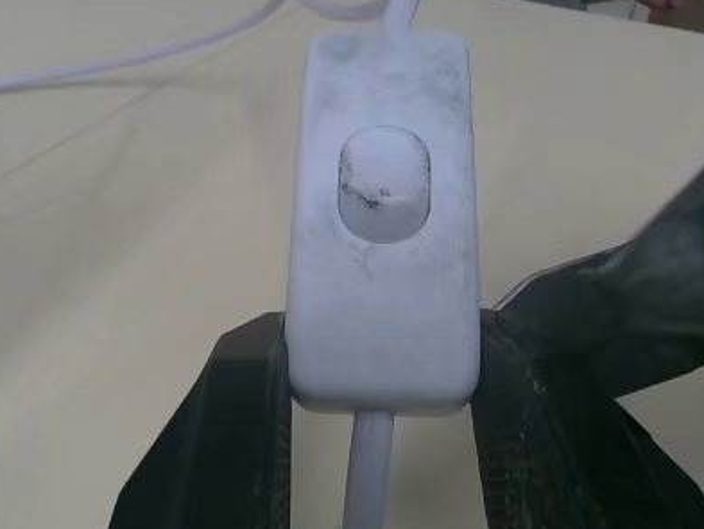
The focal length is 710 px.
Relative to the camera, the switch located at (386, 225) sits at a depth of 0.087 m.
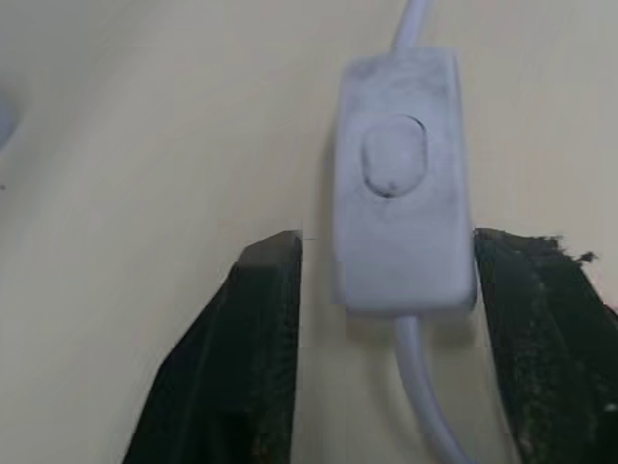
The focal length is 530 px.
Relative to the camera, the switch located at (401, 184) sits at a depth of 0.095 m.
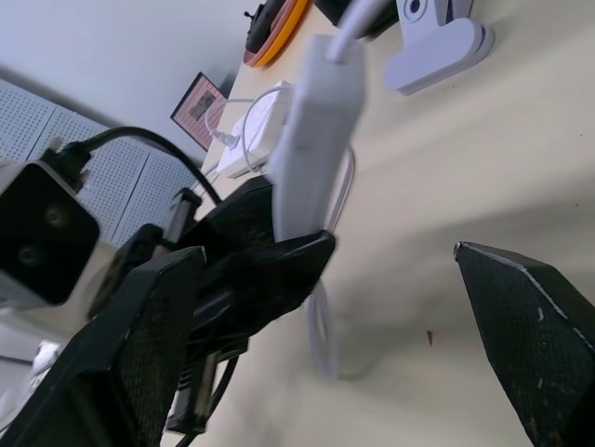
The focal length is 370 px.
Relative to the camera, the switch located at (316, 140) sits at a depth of 0.082 m.
